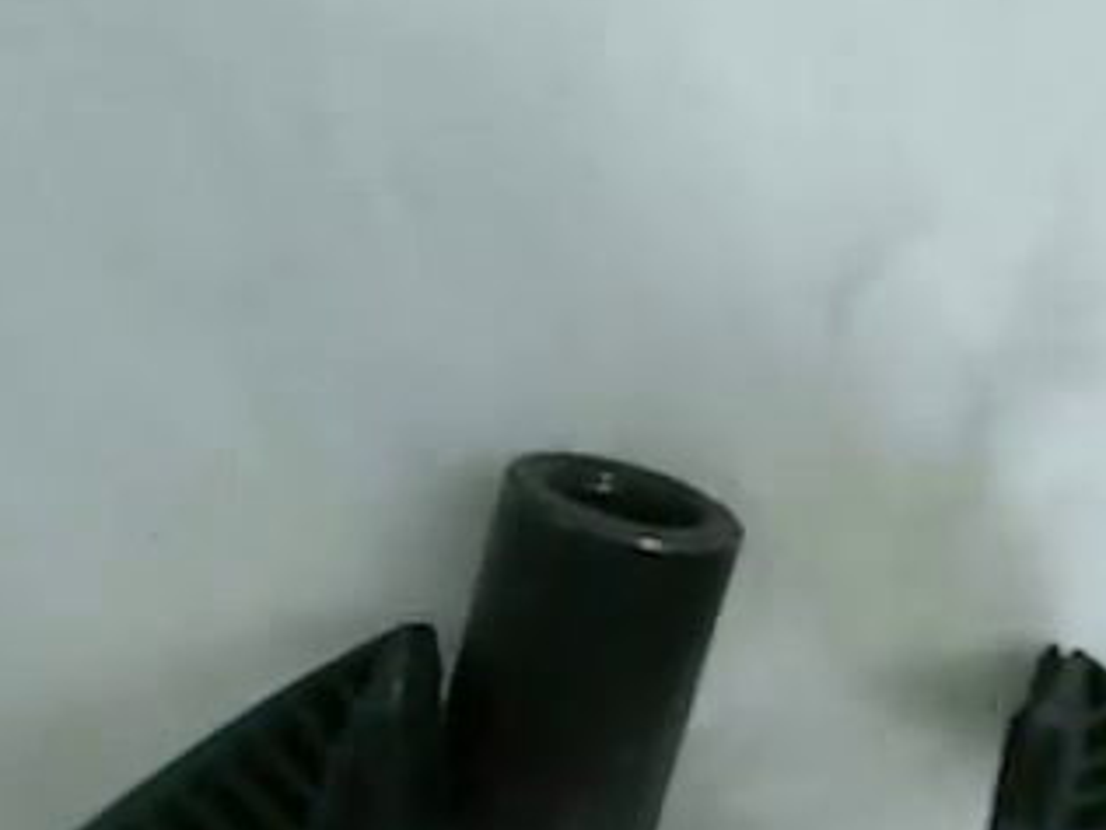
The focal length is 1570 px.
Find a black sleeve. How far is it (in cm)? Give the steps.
Pixel: (582, 705)
Opposite edges: (452, 671), (680, 739)
Size in pixels = √((680 - 452)² + (739 - 671)²) = 238 px
Physical size ≈ 2.0 cm
Depth = focal length · physical size / size in pixels = 1570 · 2.0 / 238 = 13.2 cm
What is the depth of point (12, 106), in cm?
14.1
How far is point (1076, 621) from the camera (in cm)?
14.4
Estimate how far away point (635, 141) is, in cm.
13.7
